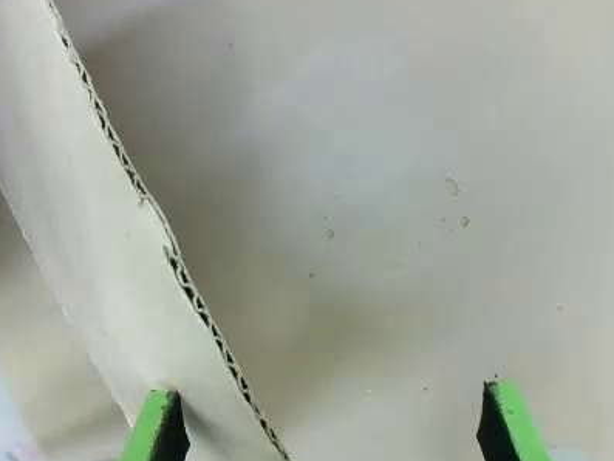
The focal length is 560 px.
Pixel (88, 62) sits 298 mm from the camera.
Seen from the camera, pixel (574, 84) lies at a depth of 324 mm.
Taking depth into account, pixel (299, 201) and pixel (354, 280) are 56 mm apart.
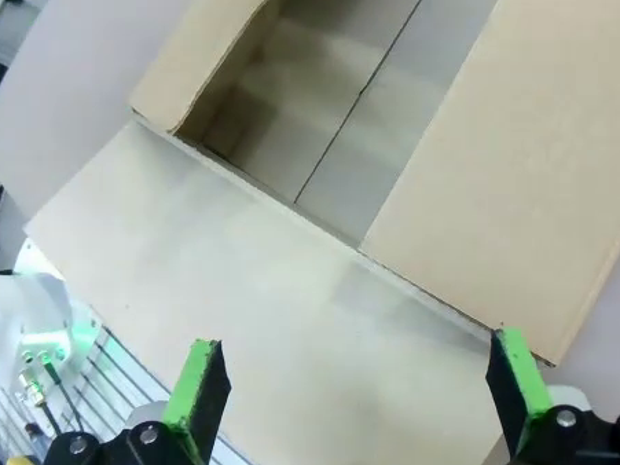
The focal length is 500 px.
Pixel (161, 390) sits 614 mm from the camera.
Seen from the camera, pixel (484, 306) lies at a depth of 237 mm.
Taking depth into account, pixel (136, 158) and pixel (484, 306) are 264 mm apart.
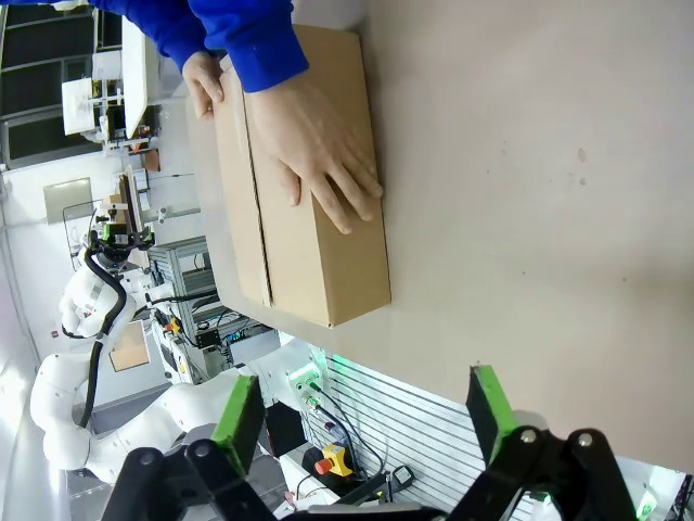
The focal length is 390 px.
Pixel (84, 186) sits 4651 mm from the camera.
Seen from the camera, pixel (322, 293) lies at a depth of 449 mm.
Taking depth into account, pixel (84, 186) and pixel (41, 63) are 2154 mm apart.
